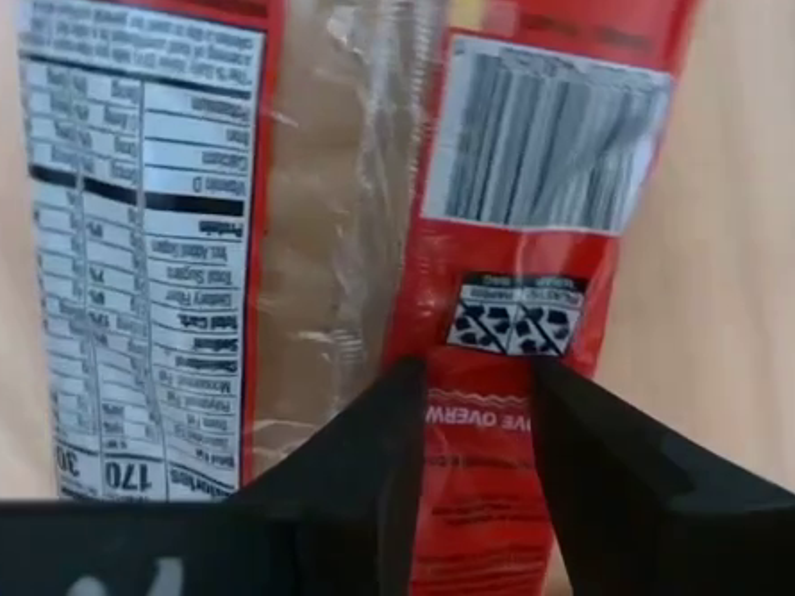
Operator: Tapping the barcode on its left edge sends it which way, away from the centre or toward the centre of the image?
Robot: away from the centre
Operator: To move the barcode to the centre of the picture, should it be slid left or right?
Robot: left
